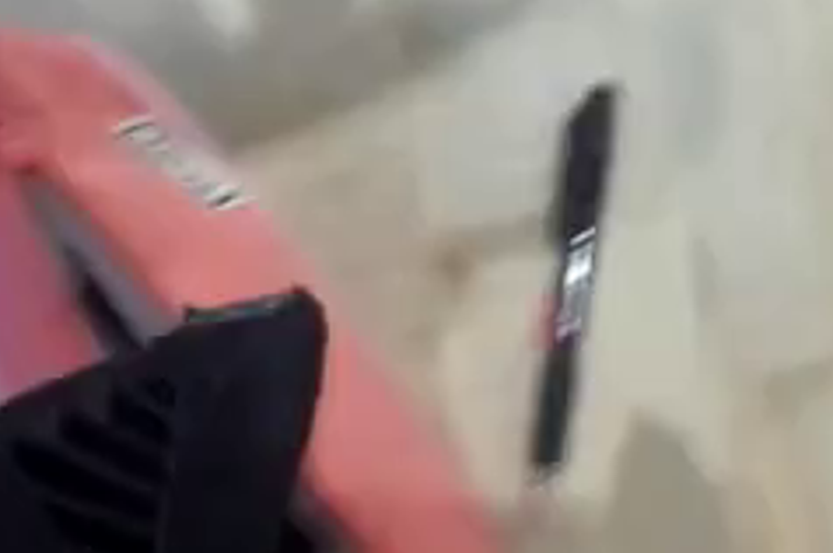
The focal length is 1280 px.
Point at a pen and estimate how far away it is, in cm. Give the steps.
Location: (589, 131)
Endpoints: (539, 478), (595, 90)
Apparent size = sqrt((595 - 539)^2 + (478 - 90)^2) = 392 px
Real size ≈ 12.7 cm
Distance from the camera = focal length * real size / apparent size = 1280 * 12.7 / 392 = 41.5 cm
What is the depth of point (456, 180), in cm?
41.6
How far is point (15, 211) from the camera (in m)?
0.293
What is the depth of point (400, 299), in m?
0.406
